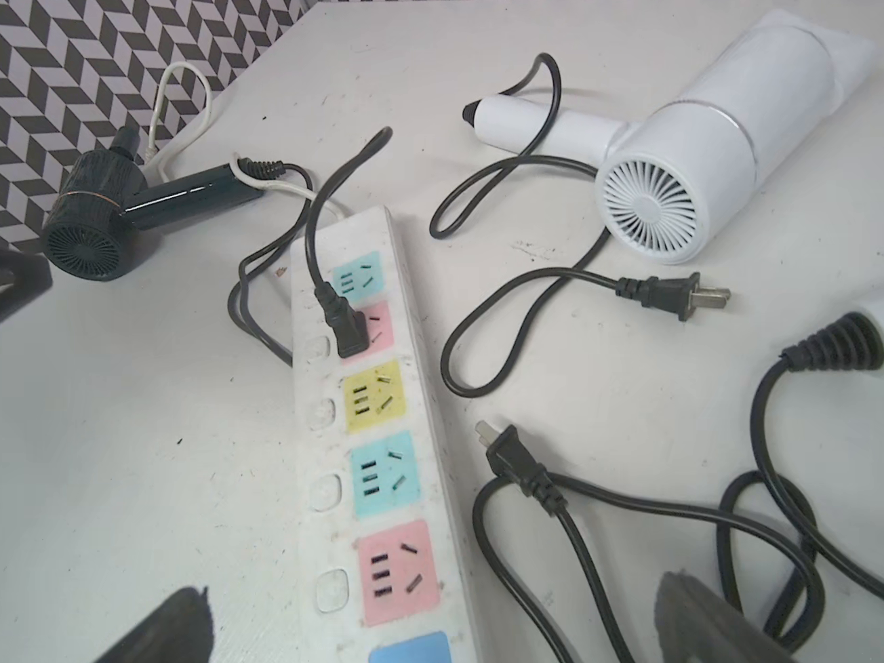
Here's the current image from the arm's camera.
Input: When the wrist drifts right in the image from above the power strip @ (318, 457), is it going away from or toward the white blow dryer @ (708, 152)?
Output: Toward
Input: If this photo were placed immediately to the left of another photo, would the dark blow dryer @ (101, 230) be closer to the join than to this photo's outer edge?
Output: No
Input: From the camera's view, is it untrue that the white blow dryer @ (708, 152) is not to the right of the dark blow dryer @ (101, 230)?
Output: Yes
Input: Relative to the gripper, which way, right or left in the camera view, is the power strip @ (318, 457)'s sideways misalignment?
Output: Left
